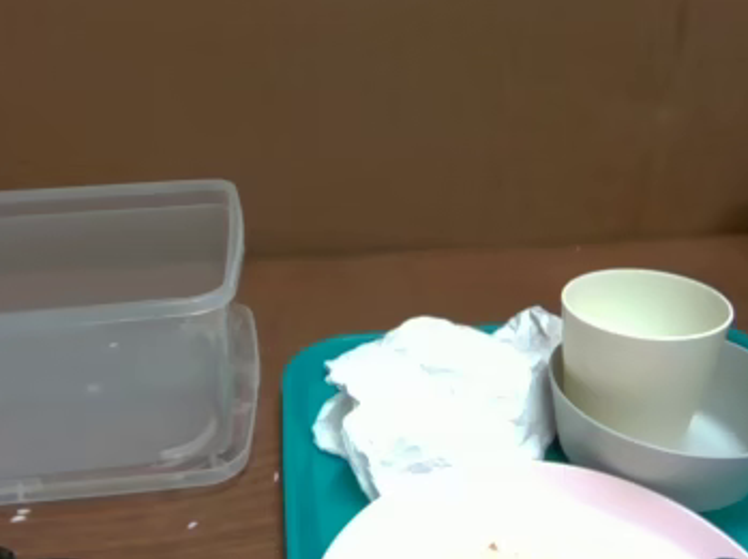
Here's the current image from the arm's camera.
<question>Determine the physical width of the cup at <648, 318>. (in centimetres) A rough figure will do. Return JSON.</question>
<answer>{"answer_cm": 7}</answer>
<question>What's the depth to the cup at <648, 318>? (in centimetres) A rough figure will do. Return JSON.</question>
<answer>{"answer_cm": 36}</answer>
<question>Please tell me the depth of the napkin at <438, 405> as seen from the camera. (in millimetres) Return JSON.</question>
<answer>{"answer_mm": 360}</answer>
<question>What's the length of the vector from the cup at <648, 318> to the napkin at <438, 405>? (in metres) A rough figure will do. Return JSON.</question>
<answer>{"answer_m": 0.12}</answer>
